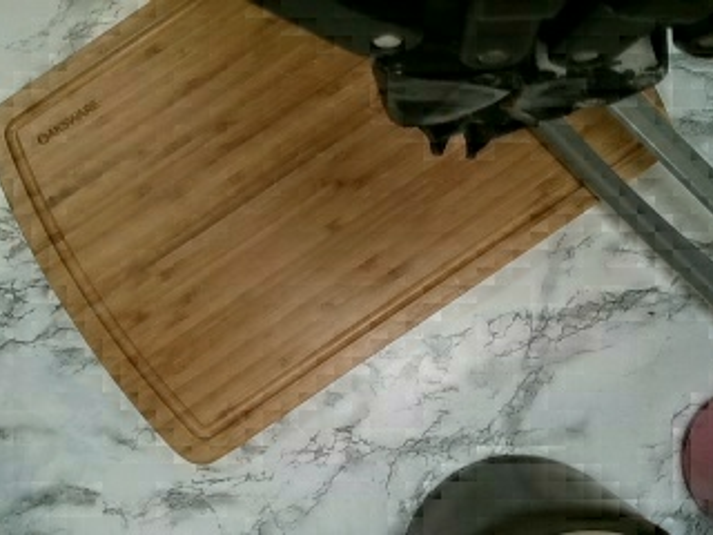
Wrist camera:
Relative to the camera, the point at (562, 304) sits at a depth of 48 centimetres.
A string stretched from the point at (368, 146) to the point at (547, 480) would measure 24 centimetres.
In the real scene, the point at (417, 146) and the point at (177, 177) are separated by 17 centimetres, point to point.
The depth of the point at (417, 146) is 47 centimetres.
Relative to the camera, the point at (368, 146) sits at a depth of 47 centimetres.
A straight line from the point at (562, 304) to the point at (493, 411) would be 9 centimetres long.
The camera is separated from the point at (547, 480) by 43 centimetres.
